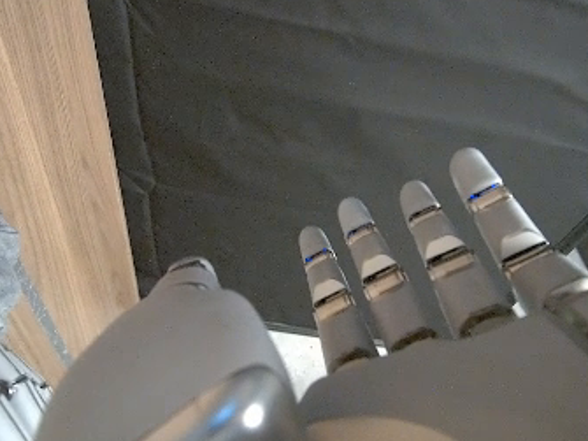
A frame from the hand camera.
Question: Is the spot at (220, 194) nearer to the point the photo was taken from than the spot at (85, 137)?
Answer: no

Question: The spot at (28, 338) — depth? Give it in inches.
Answer: 19.1

Question: The spot at (123, 102) or the spot at (43, 113): which one is nearer the camera?
Answer: spot at (43, 113)

Question: Estimate the distance between the camera and the spot at (174, 71). Give it in inches.
Answer: 22.0

